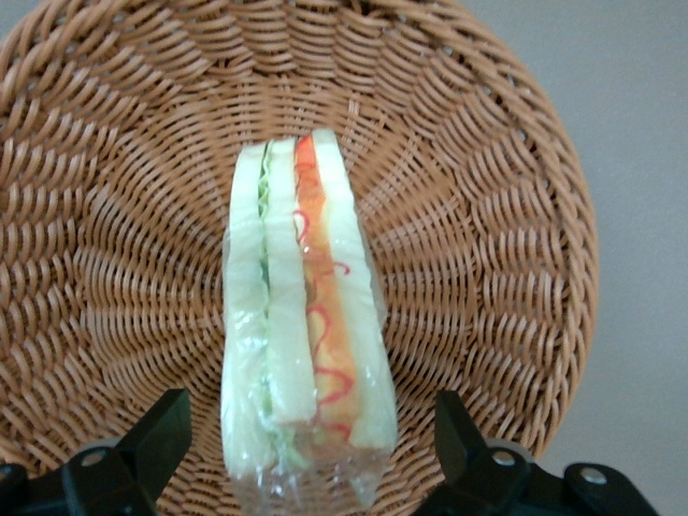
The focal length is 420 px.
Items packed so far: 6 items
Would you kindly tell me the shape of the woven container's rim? Round
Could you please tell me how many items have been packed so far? So far, 6 items have been packed.
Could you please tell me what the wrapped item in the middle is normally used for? Eating
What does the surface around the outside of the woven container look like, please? Plain and grey
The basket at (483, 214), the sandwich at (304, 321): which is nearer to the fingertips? the sandwich
